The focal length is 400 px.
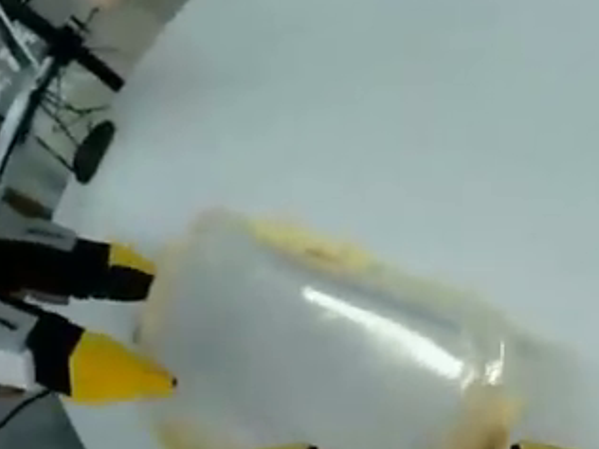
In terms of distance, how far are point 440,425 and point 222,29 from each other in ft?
1.729

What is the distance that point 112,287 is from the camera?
209 mm

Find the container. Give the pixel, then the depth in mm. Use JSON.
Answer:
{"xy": [328, 360], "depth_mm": 217}

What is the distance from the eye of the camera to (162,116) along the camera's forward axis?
1.574 ft

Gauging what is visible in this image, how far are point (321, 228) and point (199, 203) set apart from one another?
137 millimetres

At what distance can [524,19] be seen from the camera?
23.7cm

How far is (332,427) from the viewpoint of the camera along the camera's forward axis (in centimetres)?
20.0

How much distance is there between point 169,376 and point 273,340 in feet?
0.299

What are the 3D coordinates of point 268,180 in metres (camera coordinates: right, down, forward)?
(-0.024, -0.033, 0.305)

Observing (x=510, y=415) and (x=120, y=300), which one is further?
(x=120, y=300)

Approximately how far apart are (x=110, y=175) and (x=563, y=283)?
0.531 metres

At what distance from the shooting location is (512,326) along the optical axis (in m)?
0.167

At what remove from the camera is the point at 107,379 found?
0.147 m

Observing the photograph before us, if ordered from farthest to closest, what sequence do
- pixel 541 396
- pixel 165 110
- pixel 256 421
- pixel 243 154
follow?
pixel 165 110, pixel 243 154, pixel 256 421, pixel 541 396

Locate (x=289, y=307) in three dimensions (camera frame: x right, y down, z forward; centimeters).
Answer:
(-0.7, 5.1, 24.7)

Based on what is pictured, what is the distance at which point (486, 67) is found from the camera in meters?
0.237

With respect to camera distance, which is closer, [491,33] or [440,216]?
[440,216]

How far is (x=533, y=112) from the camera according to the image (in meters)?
0.204
